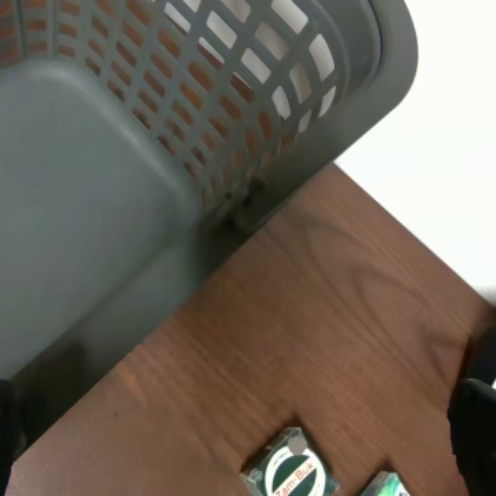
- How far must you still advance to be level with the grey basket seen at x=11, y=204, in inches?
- 10.7in.
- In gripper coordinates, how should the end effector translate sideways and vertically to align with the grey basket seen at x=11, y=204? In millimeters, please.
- 179mm left, 56mm down.
